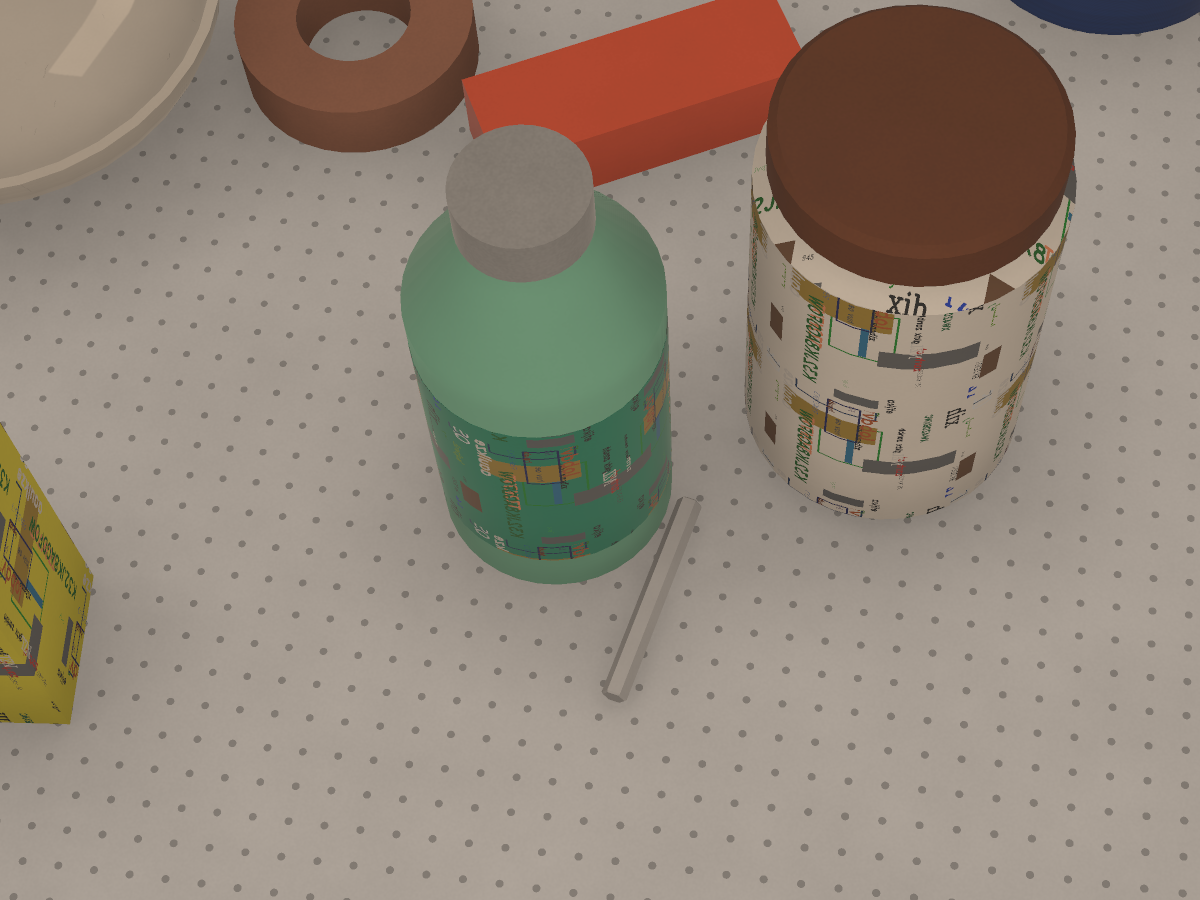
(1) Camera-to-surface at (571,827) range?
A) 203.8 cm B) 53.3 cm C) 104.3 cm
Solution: B)
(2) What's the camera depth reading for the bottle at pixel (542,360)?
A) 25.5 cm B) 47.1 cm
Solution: B)
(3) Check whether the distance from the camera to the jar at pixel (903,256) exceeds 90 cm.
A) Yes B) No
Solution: B)
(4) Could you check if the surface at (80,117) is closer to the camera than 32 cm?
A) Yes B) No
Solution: B)
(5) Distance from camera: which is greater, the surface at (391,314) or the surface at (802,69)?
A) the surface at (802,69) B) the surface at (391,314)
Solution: B)
